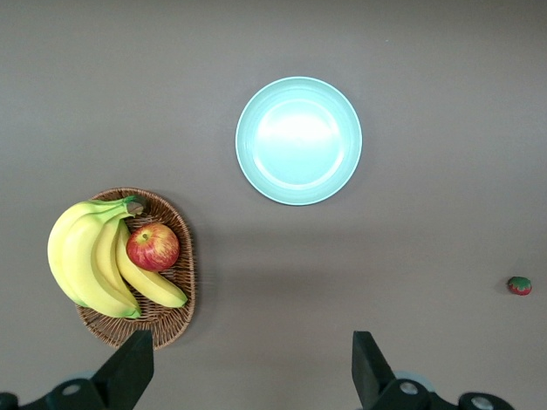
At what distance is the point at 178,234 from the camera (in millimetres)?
550

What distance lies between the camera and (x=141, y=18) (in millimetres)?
537

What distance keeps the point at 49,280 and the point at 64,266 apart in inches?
6.58

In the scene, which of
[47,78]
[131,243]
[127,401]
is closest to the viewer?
[127,401]

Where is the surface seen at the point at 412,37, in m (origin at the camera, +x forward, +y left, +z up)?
(0.533, -0.219, 0.264)

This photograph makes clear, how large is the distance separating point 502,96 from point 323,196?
12.99 inches

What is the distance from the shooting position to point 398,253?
0.57 meters

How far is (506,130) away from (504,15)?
0.18m

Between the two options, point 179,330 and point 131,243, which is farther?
point 179,330

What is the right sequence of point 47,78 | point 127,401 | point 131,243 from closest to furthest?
point 127,401
point 131,243
point 47,78

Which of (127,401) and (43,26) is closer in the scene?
(127,401)

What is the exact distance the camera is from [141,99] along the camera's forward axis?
550 millimetres

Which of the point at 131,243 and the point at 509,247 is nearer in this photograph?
the point at 131,243

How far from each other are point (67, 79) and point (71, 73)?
1.1 cm

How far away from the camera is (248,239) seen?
0.57 m

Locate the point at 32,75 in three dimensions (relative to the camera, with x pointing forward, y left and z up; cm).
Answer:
(55.0, 39.1, 21.0)

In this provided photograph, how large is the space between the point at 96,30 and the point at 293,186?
1.317ft

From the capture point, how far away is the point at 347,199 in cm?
56.3

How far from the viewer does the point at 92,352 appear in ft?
1.98

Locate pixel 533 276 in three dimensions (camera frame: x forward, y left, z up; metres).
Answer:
(0.572, -0.447, -0.122)

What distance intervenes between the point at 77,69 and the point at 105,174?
0.571 feet

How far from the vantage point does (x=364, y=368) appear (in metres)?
0.13

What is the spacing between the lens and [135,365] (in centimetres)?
13.0
